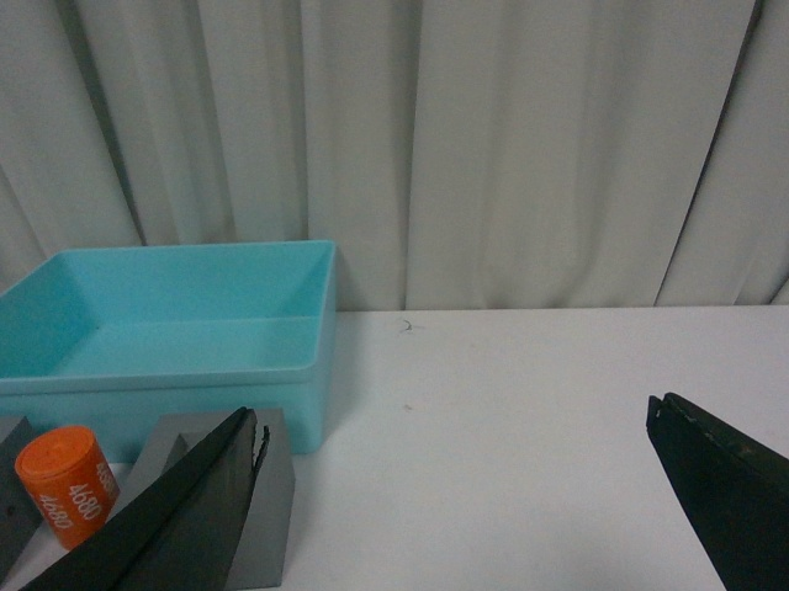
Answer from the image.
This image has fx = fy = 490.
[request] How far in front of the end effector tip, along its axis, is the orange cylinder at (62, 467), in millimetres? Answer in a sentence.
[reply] The gripper's remaining advance to be level with the orange cylinder at (62, 467) is 142 millimetres.
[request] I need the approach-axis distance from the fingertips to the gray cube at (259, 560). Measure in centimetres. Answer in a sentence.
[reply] The remaining forward travel before the fingers are even with the gray cube at (259, 560) is 10.8 centimetres.
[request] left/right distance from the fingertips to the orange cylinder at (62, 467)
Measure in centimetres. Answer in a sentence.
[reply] Lining my fingers up with the orange cylinder at (62, 467) takes a sideways move of 22.5 centimetres left.
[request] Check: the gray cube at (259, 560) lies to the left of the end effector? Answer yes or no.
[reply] Yes
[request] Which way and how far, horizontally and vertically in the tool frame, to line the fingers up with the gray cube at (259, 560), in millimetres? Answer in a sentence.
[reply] The in-plane displacement from the gripper axis to the gray cube at (259, 560) amounts to 94 millimetres left and 226 millimetres down.
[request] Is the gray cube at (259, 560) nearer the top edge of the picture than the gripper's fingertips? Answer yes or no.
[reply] No.
